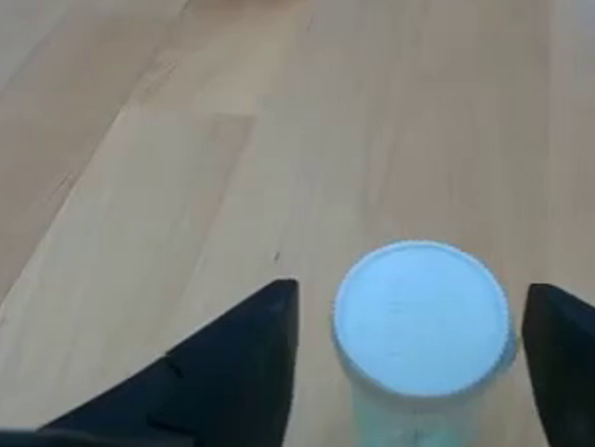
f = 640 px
If I'm looking through this camera, how far away is the white cap seen at (422, 321)?
(a) 9.6 centimeters
(b) 6.0 centimeters
(c) 3.7 centimeters
(d) 2.3 centimeters

(a) 9.6 centimeters

Looking at the picture, what's the actual width of the white cap seen at (422, 321)?
(a) 2.7 centimeters
(b) 0.7 centimeters
(c) 5.1 centimeters
(d) 1.4 centimeters

(a) 2.7 centimeters

